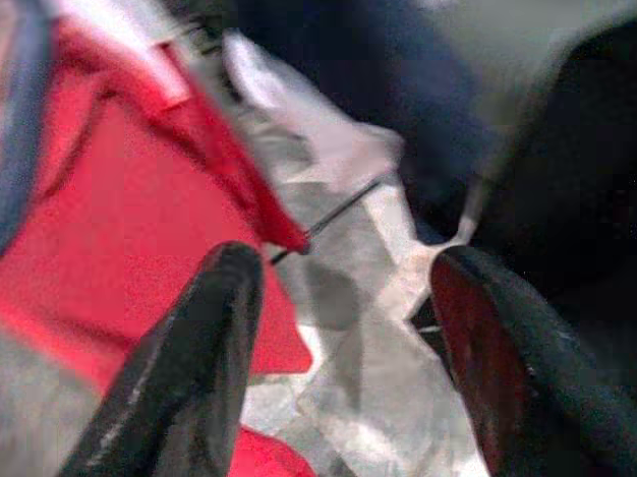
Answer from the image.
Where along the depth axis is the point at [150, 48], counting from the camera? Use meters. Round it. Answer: 0.30 m.
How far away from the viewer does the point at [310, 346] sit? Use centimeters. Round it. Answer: 84 cm.
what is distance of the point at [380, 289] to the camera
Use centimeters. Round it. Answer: 88 cm.
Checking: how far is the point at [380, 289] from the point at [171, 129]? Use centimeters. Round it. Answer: 63 cm.
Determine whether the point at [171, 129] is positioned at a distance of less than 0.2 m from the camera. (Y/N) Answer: N.
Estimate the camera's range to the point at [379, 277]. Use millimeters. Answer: 892 mm.
